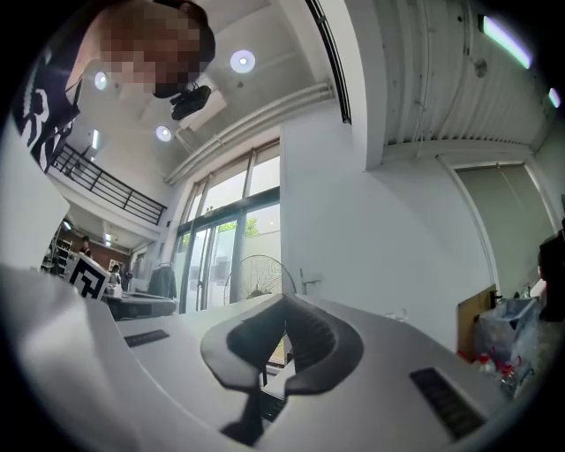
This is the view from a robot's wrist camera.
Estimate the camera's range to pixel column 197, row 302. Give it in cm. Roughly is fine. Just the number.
228
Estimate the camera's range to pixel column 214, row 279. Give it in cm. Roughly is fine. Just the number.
236
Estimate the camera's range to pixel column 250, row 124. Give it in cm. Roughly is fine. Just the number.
312
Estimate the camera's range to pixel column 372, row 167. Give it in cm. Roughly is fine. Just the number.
155
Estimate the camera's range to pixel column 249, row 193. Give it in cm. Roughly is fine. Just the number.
287
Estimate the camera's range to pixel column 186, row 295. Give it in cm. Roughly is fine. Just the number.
253
